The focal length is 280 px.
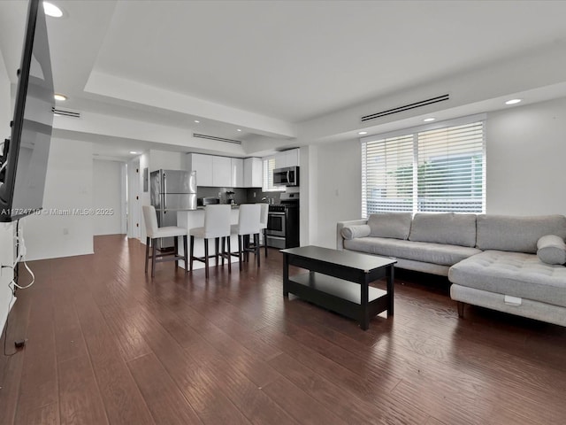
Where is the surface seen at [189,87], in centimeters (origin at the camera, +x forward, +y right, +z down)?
(356, -121, -162)

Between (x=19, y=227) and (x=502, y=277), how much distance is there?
4.87m

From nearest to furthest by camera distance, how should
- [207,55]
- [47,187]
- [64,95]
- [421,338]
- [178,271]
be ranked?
[421,338] < [207,55] < [64,95] < [178,271] < [47,187]

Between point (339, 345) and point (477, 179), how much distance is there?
319 cm

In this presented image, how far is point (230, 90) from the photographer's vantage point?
3.70 m

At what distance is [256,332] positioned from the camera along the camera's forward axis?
7.51ft

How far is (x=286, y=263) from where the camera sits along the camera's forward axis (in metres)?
3.08

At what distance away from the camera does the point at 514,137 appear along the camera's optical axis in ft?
11.5

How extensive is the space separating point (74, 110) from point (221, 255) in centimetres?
323

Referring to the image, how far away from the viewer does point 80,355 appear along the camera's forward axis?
1.95 meters

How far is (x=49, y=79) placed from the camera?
1535 millimetres

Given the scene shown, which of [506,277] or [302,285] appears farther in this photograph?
[302,285]

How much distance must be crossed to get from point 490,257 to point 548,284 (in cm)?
81

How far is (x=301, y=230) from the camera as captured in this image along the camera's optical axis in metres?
5.84

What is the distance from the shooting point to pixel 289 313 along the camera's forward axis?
2.65 m

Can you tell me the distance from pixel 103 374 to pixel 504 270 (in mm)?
3145

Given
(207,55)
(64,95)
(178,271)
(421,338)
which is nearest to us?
(421,338)

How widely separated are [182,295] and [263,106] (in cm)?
299

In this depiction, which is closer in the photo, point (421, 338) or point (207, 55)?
point (421, 338)

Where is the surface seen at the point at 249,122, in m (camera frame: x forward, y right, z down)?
(4.65, -0.56, -1.52)

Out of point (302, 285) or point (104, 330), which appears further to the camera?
point (302, 285)

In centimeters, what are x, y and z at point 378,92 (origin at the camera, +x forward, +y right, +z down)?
(381, 133, -166)

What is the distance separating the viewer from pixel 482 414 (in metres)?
1.41
